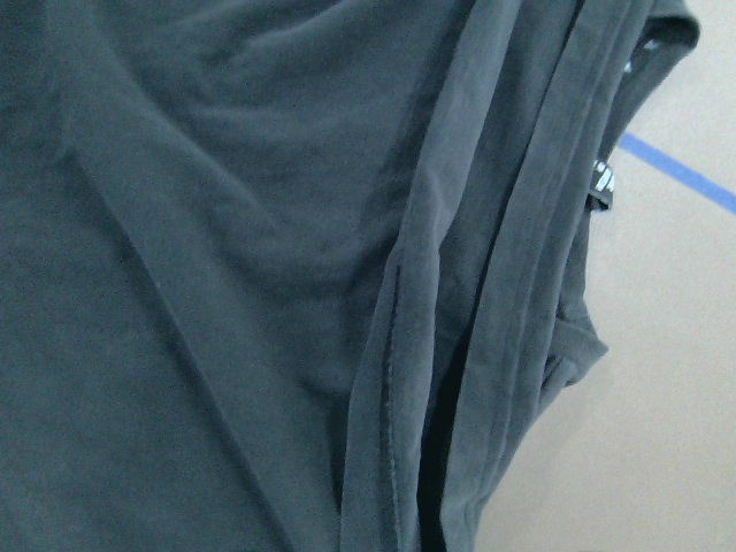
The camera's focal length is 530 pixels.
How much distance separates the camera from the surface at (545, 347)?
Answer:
About 22.9cm
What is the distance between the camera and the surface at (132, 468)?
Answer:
About 19.9cm
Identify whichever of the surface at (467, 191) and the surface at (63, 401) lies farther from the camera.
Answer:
The surface at (467, 191)
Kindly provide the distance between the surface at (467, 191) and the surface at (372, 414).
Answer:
About 10.9cm
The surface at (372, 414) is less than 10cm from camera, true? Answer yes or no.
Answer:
No
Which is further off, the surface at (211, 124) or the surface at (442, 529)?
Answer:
The surface at (211, 124)
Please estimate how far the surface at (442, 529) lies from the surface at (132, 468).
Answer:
About 11.9cm
